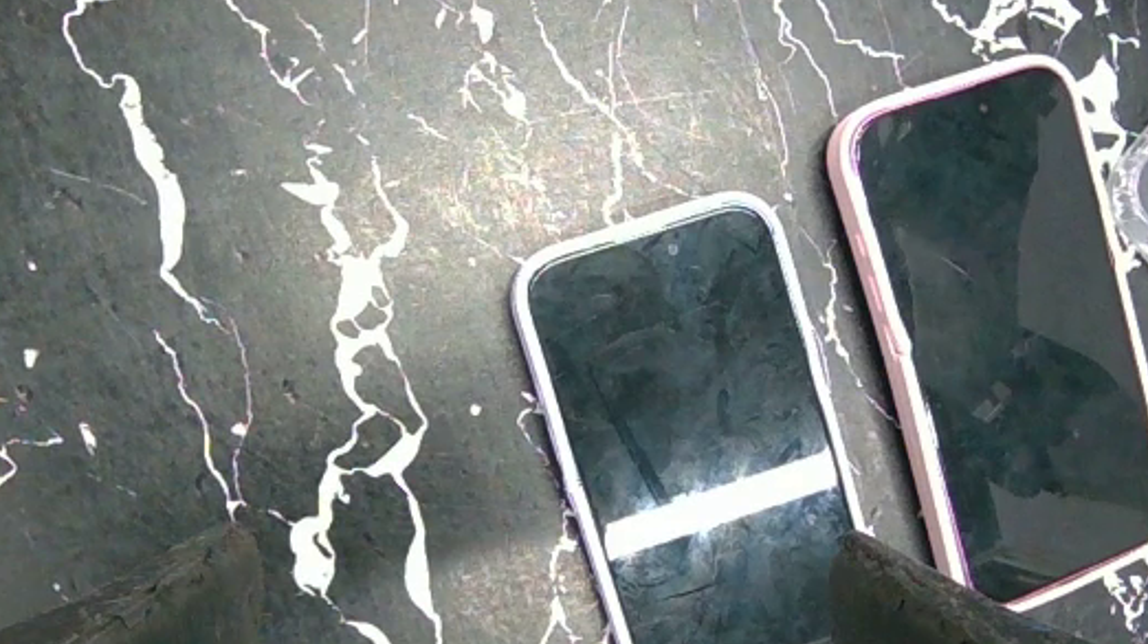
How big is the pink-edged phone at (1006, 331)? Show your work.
Real span: about 15.2 cm
Edge pixels: (939, 82), (1076, 587)
Span in the image = sqrt((1076 - 939)^2 + (587 - 82)^2) = 523 px
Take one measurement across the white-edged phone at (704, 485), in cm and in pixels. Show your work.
Real span: about 7.6 cm
Edge pixels: (579, 523), (840, 445)
Span in the image = sqrt((840 - 579)^2 + (523 - 445)^2) = 272 px
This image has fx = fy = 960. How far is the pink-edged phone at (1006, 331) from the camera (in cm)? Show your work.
Distance from the camera = focal length * real span / span in the image = 960 * 15.2 / 523 = 27.9 cm
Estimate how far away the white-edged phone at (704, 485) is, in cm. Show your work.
Distance from the camera = focal length * real span / span in the image = 960 * 7.6 / 272 = 26.8 cm
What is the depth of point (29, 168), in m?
0.232
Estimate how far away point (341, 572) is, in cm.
25.4
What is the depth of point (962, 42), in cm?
27.2
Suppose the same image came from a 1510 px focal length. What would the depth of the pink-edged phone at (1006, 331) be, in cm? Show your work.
Distance from the camera = focal length * real span / span in the image = 1510 * 15.2 / 523 = 43.9 cm
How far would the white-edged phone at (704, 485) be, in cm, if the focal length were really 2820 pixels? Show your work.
Distance from the camera = focal length * real span / span in the image = 2820 * 7.6 / 272 = 78.8 cm
